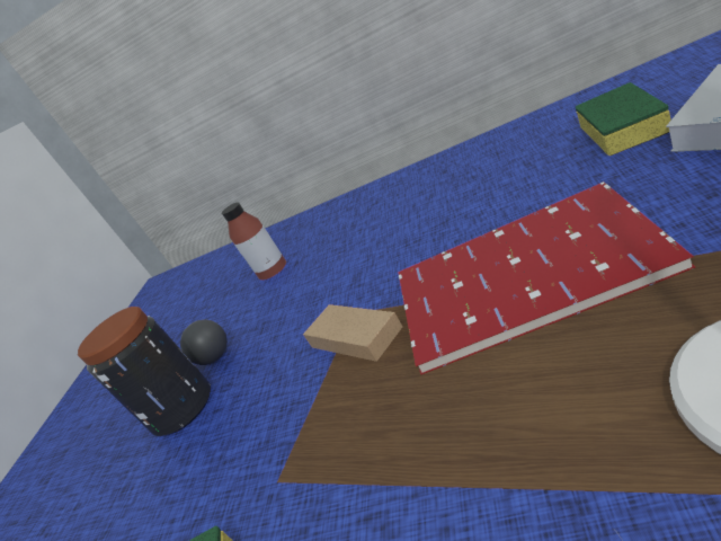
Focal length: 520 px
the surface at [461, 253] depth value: 575 millimeters
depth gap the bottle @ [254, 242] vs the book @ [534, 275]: 273 millimeters
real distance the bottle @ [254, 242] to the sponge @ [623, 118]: 504 millimeters
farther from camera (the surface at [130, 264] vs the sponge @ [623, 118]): The surface at [130, 264]
